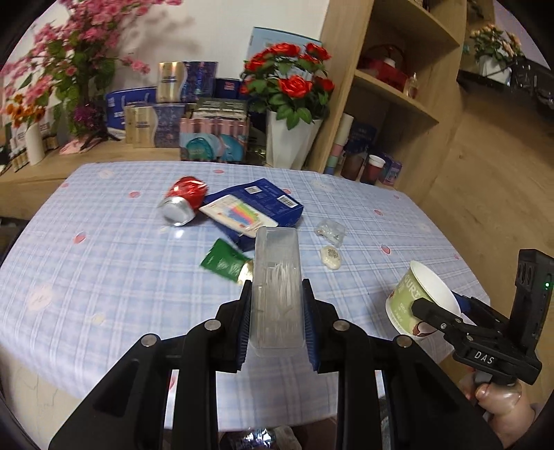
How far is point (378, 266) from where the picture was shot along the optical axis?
0.378 m

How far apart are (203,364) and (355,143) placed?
1.010 m

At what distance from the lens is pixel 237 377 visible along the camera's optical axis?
18.9 cm

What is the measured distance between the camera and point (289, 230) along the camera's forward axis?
0.148 metres

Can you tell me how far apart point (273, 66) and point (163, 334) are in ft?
1.980

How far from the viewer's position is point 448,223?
2.103 ft

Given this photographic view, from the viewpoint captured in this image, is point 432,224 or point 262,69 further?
point 432,224

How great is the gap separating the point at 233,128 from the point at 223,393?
1.912 feet

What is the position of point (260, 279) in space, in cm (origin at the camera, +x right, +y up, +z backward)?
(-0.8, -2.8, -11.8)

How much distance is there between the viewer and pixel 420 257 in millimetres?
434

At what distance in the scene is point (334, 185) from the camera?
0.618 meters

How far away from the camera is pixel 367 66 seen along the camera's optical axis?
23.81 inches

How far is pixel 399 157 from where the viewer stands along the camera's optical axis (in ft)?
2.580

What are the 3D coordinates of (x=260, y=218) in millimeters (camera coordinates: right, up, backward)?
(-24, 19, -339)

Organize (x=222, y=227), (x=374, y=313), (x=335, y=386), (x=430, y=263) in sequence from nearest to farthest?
1. (x=335, y=386)
2. (x=374, y=313)
3. (x=222, y=227)
4. (x=430, y=263)

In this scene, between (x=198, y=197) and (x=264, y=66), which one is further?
(x=264, y=66)

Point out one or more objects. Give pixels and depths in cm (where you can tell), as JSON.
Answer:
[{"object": "green wrapper", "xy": [225, 261], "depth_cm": 29.3}, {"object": "blue carton", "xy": [263, 204], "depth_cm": 38.0}, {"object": "clear plastic box", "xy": [275, 263]}, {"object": "candle card", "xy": [239, 215], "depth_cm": 32.4}, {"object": "small clear bag", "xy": [330, 230]}, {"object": "crushed red can", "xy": [182, 203], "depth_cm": 31.1}]

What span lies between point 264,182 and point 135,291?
31.9 centimetres
